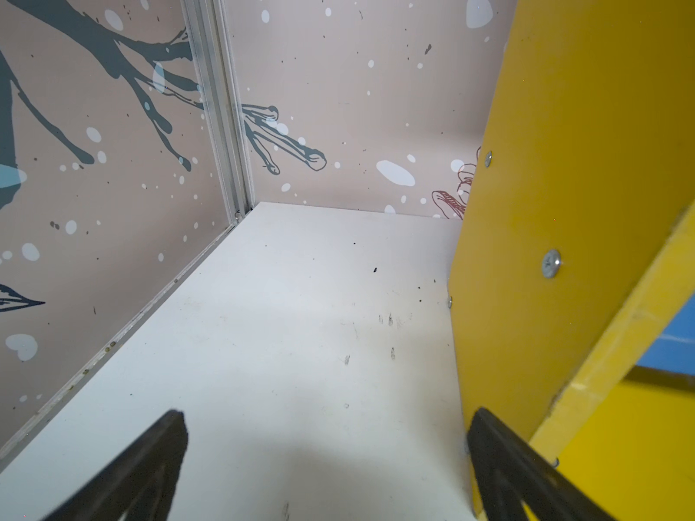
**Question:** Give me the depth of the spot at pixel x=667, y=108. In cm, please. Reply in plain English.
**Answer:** From where the picture was taken, the spot at pixel x=667, y=108 is about 7.9 cm away.

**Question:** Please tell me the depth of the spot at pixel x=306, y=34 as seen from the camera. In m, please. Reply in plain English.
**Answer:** Relative to the camera, the spot at pixel x=306, y=34 sits at a depth of 0.391 m.

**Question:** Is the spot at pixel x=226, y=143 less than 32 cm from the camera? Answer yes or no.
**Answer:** No

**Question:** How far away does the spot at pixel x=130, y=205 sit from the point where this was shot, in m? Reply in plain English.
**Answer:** The depth of the spot at pixel x=130, y=205 is 0.320 m.

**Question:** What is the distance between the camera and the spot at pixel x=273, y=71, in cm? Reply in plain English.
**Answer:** The range from the camera to the spot at pixel x=273, y=71 is 42.0 cm.

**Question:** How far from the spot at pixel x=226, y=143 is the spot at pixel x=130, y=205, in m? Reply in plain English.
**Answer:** The spot at pixel x=130, y=205 and the spot at pixel x=226, y=143 sit about 0.193 m from each other.

